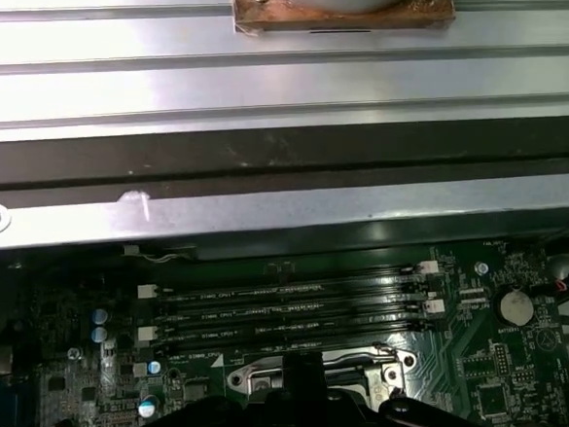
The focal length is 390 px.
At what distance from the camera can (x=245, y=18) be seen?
0.864 ft

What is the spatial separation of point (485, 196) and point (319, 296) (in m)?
0.150

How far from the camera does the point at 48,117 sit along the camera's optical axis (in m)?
0.240

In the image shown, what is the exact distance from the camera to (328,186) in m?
0.071

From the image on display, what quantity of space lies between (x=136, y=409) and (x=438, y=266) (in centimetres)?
18.4

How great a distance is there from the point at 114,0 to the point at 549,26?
12.72 inches

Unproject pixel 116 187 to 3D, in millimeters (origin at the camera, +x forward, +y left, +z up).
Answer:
(67, 30, 5)

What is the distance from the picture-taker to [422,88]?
27.6 centimetres

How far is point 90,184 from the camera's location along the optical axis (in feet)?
0.222

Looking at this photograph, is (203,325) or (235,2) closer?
(203,325)

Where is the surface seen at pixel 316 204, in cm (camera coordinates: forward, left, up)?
(7.0, -0.6, 0.2)

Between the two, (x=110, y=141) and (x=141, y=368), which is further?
(x=141, y=368)

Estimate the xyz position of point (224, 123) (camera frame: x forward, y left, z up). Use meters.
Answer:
(0.258, 0.040, 0.060)

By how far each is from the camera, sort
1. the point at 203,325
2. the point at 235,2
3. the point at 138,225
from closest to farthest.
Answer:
the point at 138,225 < the point at 203,325 < the point at 235,2

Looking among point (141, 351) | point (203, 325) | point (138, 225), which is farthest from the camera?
point (203, 325)

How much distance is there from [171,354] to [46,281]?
77 millimetres

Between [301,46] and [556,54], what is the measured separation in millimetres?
196

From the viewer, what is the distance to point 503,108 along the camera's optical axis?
0.278 metres

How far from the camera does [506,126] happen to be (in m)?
0.076

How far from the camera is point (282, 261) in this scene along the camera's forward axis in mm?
218

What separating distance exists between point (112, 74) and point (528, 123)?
0.254m

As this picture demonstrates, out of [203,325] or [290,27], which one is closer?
[203,325]

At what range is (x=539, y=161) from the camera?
7.7cm
